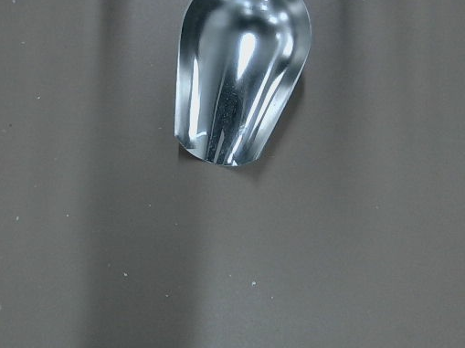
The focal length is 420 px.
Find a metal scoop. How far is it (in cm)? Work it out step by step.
Location: (240, 90)
Edges: (182, 27), (308, 51)
Apparent size = sqrt((308 - 182)^2 + (51 - 27)^2) = 128 px
Real size ≈ 9.5 cm
Distance from the camera = focal length * real size / apparent size = 420 * 9.5 / 128 = 31.2 cm
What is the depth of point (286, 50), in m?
0.315
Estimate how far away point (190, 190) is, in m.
0.344
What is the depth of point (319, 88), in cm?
34.4
